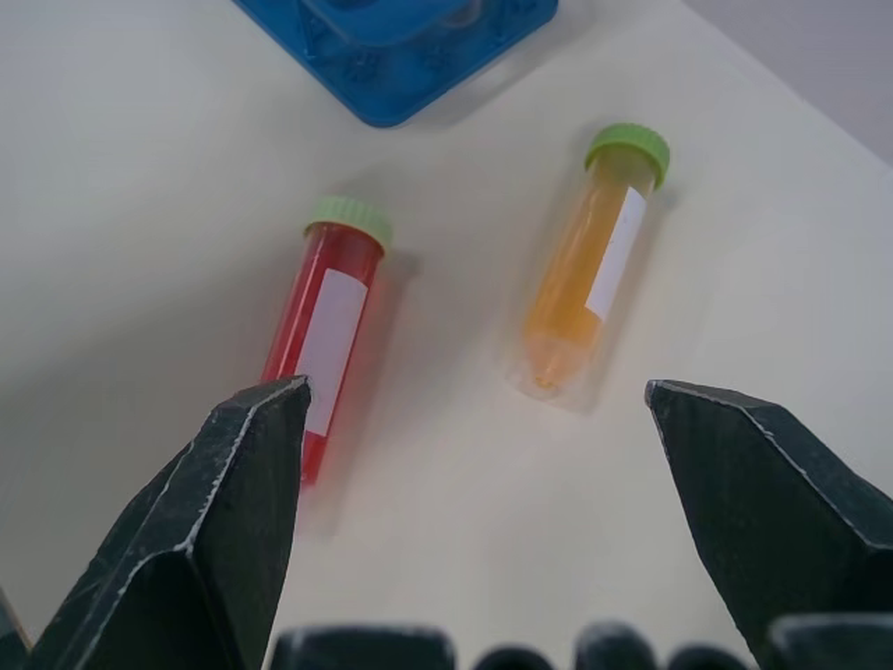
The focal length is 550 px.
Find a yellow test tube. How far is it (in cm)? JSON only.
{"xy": [628, 159], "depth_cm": 23.9}
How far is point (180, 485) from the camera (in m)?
0.064
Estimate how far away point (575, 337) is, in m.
0.220
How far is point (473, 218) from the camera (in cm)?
24.8
